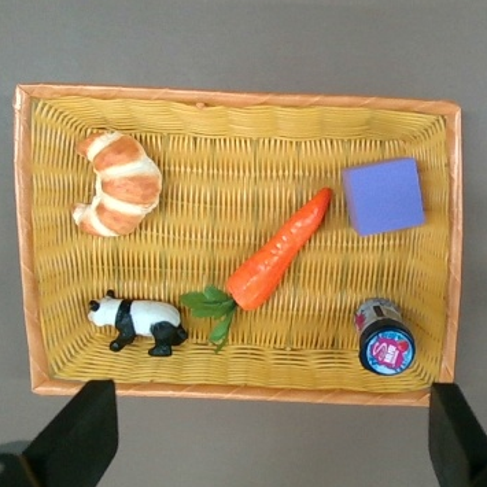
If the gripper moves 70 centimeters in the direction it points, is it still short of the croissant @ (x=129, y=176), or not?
nope
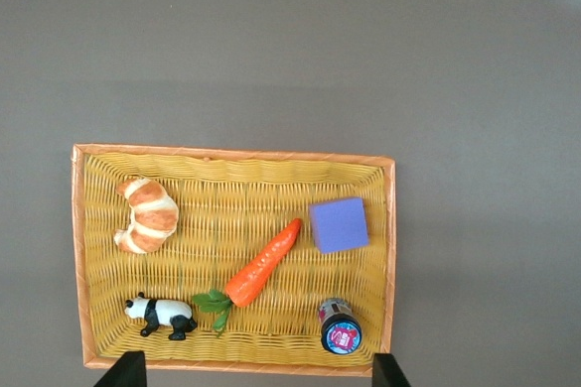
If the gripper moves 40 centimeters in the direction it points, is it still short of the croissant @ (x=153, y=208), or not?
nope
